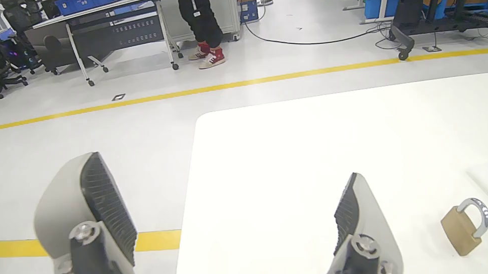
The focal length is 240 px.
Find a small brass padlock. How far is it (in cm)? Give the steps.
Position in the image: (462, 234)
Opposite edges: (456, 206), (480, 242)
Size in the image = sqrt((480 - 456)^2 + (242 - 206)^2) = 43 px
True size ≈ 4.2 cm
Distance from the camera = focal length * true size / size in the image = 240 * 4.2 / 43 = 23.4 cm
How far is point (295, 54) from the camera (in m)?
2.416
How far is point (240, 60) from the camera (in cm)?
252.6
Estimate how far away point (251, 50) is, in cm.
267.2
